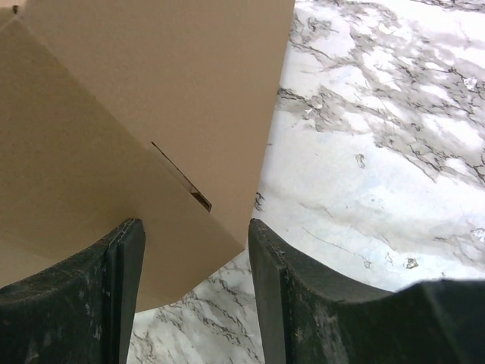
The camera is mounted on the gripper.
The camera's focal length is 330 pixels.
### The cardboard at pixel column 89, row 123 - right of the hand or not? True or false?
false

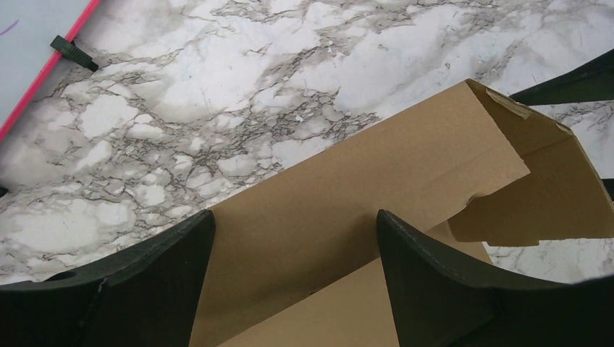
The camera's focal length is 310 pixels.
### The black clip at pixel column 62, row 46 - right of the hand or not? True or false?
false

